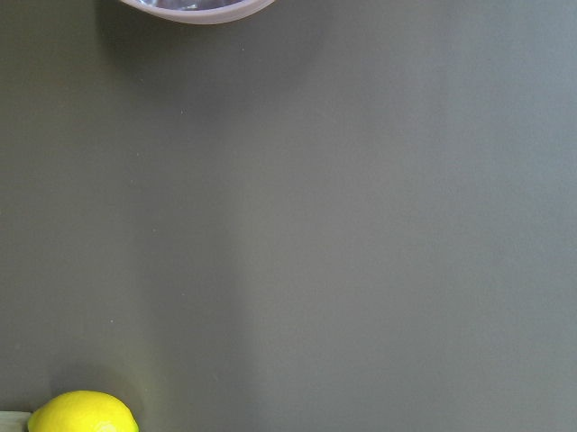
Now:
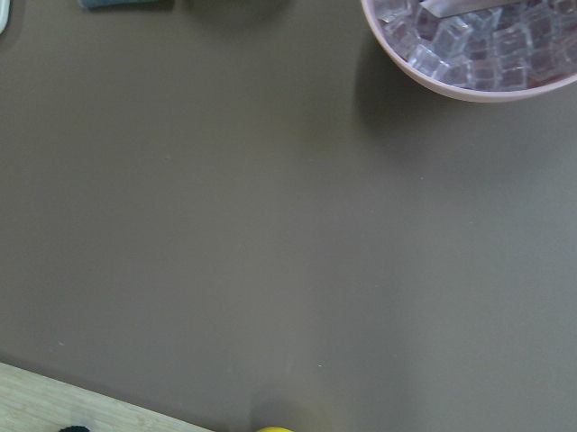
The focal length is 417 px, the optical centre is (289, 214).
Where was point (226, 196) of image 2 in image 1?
out of view
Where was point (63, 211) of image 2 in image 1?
out of view
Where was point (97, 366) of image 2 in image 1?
out of view
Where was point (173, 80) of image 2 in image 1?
out of view
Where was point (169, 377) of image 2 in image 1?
out of view
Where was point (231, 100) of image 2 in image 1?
out of view
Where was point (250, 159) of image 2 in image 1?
out of view
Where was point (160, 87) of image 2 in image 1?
out of view
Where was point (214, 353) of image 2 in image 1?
out of view
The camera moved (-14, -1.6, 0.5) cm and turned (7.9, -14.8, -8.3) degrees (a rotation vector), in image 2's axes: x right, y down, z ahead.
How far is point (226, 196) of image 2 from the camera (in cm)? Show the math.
Same point in image 1: out of view, so can't triangulate
Depth by eye ≈ 43.6 cm
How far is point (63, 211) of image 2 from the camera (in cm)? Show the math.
Same point in image 1: out of view, so can't triangulate
Depth by eye ≈ 49.0 cm
